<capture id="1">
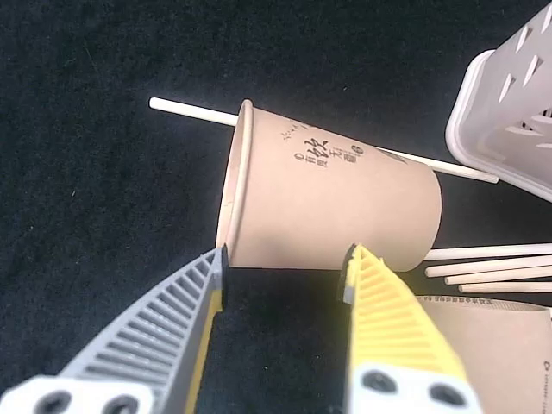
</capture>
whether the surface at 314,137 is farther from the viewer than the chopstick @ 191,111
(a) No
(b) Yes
(a) No
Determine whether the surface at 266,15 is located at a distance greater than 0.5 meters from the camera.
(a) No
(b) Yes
(a) No
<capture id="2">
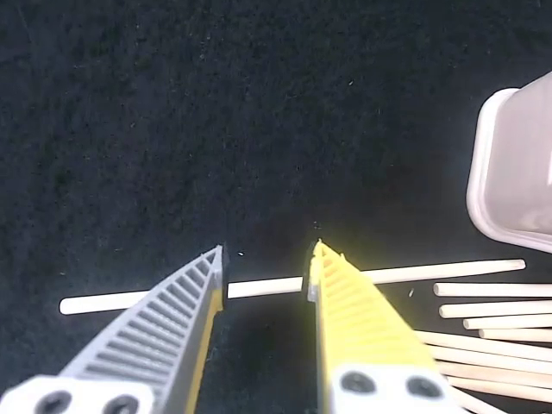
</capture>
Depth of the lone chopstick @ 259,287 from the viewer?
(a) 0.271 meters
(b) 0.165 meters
(b) 0.165 meters
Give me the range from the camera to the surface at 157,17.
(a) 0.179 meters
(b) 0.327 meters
(a) 0.179 meters
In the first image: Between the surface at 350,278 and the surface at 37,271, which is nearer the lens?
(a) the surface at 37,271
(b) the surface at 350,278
(b) the surface at 350,278
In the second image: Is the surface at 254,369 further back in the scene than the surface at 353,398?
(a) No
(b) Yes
(b) Yes
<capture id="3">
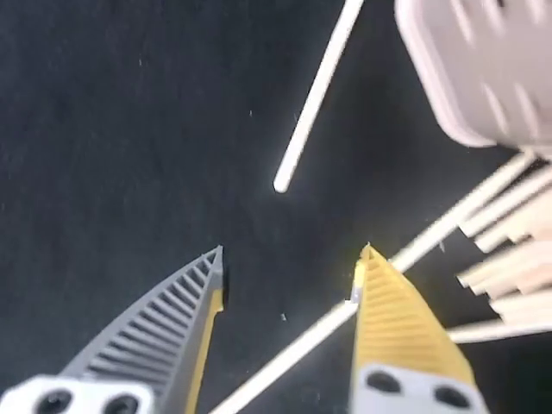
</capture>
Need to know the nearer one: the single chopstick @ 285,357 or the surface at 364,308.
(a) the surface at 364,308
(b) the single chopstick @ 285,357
(a) the surface at 364,308
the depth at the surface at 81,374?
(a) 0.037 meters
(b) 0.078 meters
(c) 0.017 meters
(b) 0.078 meters
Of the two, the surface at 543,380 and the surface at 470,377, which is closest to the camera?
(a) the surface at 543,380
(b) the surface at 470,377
(b) the surface at 470,377
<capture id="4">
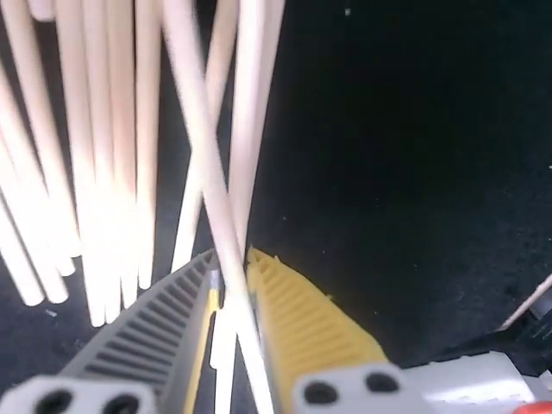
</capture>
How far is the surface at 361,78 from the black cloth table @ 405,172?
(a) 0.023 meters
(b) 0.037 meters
(b) 0.037 meters
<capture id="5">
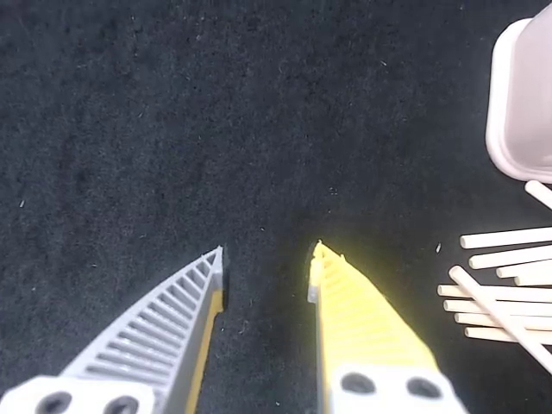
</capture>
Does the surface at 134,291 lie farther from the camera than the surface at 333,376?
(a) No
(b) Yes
(b) Yes
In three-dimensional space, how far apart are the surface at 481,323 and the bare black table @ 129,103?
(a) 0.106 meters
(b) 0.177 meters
(b) 0.177 meters
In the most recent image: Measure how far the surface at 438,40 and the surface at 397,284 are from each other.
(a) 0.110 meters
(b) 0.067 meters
(a) 0.110 meters
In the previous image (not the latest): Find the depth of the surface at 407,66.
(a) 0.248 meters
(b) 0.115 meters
(b) 0.115 meters
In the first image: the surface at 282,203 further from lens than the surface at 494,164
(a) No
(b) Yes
(a) No
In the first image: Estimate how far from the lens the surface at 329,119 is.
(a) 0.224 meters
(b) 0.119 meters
(a) 0.224 meters
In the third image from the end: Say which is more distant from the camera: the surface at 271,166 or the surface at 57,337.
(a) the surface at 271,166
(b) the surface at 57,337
(b) the surface at 57,337
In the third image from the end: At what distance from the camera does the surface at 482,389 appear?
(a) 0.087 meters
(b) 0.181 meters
(b) 0.181 meters
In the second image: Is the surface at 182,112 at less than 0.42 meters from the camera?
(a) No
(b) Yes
(b) Yes
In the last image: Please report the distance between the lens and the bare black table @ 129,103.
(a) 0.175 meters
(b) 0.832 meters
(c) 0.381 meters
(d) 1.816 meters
(a) 0.175 meters
